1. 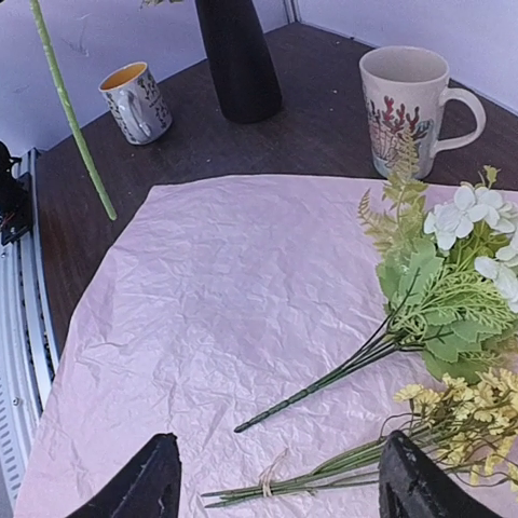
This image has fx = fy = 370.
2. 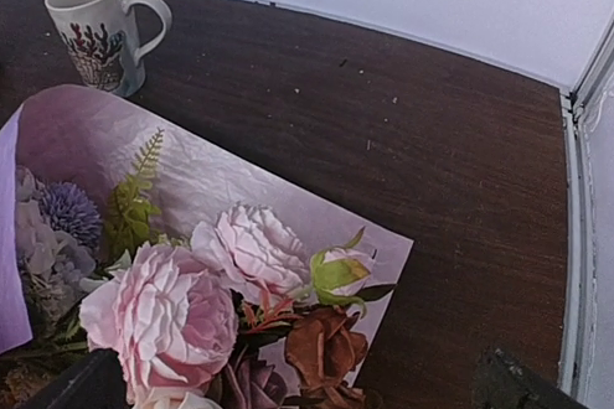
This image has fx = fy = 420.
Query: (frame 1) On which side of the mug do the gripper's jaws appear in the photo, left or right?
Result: left
